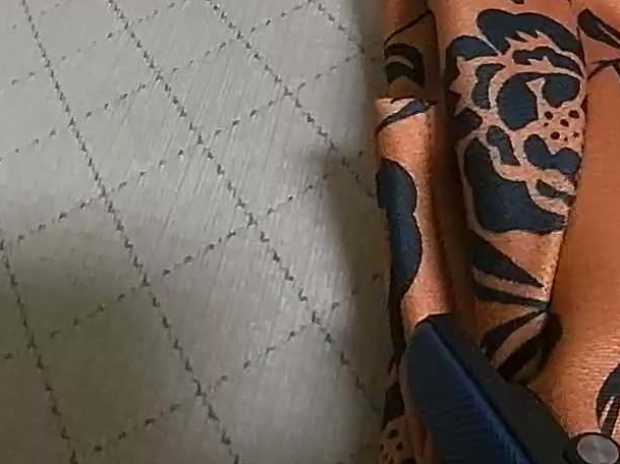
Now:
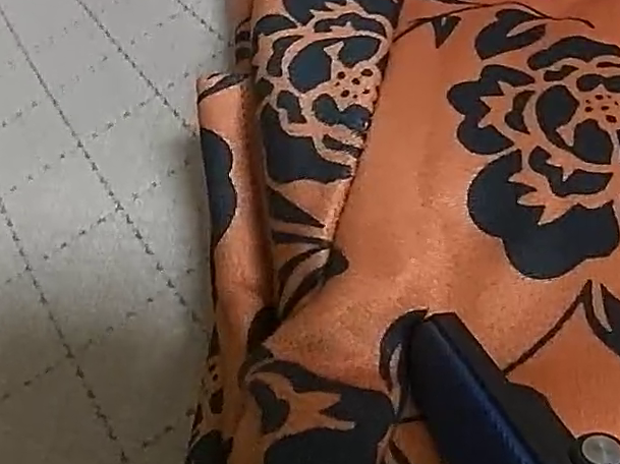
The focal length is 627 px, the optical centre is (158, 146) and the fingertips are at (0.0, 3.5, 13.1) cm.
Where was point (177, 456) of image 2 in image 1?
out of view
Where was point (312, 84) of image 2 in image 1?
[521, 122]
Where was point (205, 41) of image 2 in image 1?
[335, 40]
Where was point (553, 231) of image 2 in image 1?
out of view
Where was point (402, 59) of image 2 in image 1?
[598, 103]
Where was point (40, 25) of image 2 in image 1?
out of view
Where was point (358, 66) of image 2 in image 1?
[564, 106]
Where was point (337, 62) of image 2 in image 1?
[542, 100]
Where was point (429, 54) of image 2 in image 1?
out of view
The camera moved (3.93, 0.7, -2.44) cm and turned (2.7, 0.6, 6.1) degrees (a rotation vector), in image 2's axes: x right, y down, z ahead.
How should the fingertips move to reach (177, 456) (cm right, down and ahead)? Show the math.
Same point in image 1: out of view, so can't triangulate
Depth by eye ~ 13.7 cm
Right of the camera ~ 0.5 cm
Down from the camera ~ 7.4 cm
Offset = (right, down, depth) - fingertips = (0.5, 7.4, 13.7) - (0.0, 3.5, 13.1) = (0.5, 3.9, 0.6) cm
If I closed now, would that point be between the fingertips? no
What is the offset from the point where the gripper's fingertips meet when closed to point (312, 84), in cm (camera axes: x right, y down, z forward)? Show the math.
Same point in image 1: (521, 122)
Lens distortion: too large to triangulate
Depth by eye ~ 14.1 cm
Right of the camera = (x - centre x) * depth / focal length = (312 - 158) * 14.1 / 627 = 3.5 cm
Down from the camera = (y - centre y) * depth / focal length = (84 - 146) * 14.1 / 627 = -1.4 cm
Offset = (right, down, depth) - fingertips = (3.5, -1.4, 14.1) - (0.0, 3.5, 13.1) = (3.5, -4.9, 1.0) cm
If I closed now, would that point be between the fingertips? no
